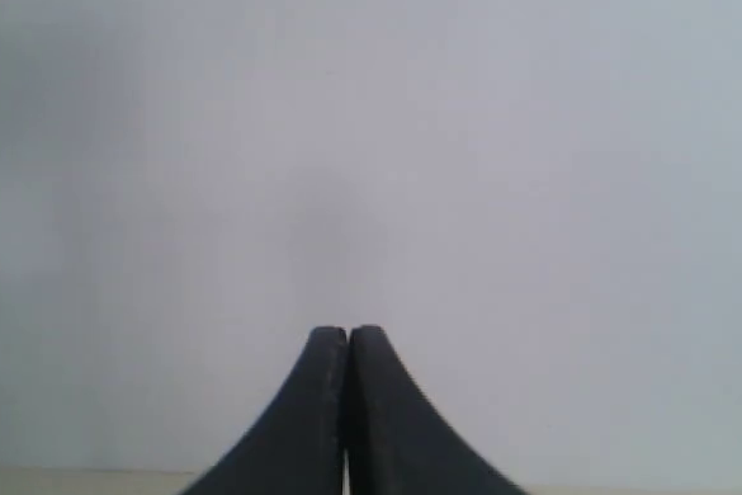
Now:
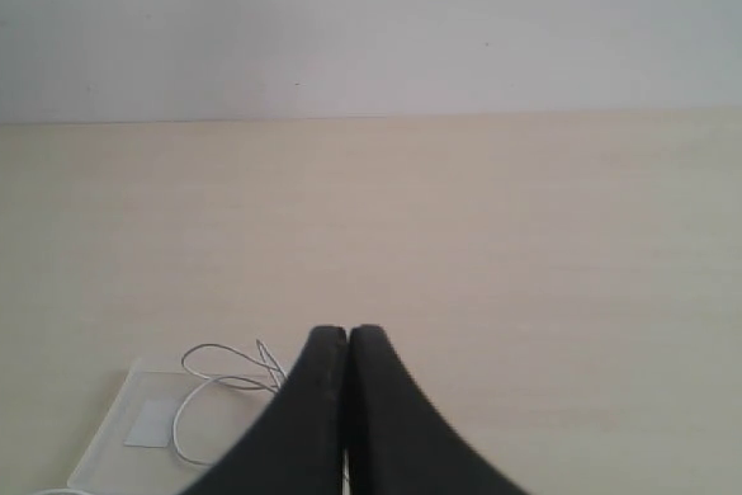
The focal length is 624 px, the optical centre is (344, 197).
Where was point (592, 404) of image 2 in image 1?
out of view
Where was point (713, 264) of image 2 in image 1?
out of view
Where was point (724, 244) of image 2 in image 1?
out of view
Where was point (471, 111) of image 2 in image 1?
[544, 482]
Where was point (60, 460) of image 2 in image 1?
out of view
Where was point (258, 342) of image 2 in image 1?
out of view
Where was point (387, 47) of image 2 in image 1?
[464, 422]
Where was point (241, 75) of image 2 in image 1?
hidden
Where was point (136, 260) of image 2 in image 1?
out of view
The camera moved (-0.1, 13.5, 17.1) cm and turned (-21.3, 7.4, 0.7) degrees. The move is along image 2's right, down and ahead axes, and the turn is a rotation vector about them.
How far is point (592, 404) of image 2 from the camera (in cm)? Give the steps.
Match in image 1: out of view, so can't triangulate
Estimated depth ≈ 34.9 cm
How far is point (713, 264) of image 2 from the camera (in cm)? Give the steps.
Match in image 1: out of view, so can't triangulate
Estimated depth ≈ 45.2 cm
